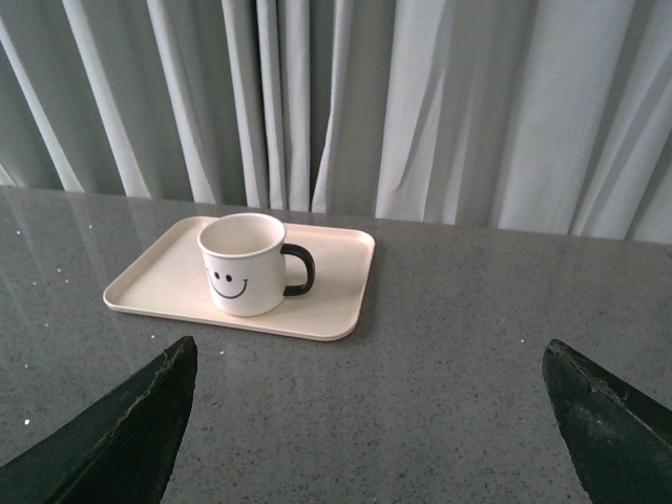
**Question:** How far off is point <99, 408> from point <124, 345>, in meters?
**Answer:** They're about 0.417 meters apart.

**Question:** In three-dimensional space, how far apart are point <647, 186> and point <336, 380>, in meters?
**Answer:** Approximately 0.511 meters.

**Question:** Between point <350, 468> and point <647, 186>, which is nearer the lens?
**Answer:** Closer: point <350, 468>

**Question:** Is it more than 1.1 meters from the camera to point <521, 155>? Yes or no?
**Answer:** no

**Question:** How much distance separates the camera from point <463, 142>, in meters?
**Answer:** Approximately 0.585 meters.

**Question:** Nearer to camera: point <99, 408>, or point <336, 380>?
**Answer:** Point <99, 408> is nearer the lens.

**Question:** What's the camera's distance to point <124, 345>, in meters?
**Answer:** Somewhere near 0.441 meters.

